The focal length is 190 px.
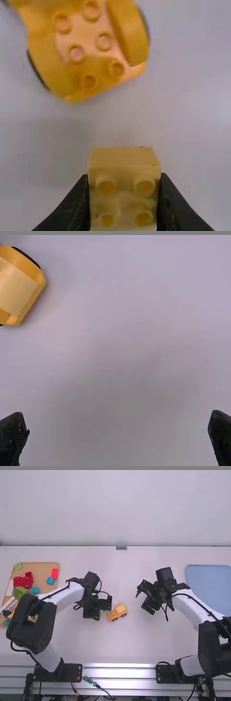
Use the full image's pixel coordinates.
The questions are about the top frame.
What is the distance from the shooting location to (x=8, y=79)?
115 millimetres

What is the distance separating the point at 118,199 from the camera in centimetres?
8.2

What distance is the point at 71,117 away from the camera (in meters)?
0.125

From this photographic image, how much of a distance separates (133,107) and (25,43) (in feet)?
0.255

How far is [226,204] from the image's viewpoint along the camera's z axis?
0.157 meters

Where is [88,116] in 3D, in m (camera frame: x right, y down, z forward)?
(-0.018, 0.001, 0.126)

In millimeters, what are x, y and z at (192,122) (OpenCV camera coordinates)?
(56, 5, 136)

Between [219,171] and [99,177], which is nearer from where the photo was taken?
[99,177]

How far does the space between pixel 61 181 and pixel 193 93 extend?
0.113 metres

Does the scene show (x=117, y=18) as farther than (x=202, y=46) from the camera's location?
No

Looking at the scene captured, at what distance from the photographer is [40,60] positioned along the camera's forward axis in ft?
0.302

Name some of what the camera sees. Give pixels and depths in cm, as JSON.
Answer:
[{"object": "yellow block", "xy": [124, 166], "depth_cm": 8.0}]

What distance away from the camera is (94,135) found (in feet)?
0.424

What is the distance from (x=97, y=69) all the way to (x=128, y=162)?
52mm

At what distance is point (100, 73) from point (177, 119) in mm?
67

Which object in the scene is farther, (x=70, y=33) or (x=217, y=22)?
(x=217, y=22)

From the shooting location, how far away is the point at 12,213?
0.439 feet

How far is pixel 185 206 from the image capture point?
62 millimetres
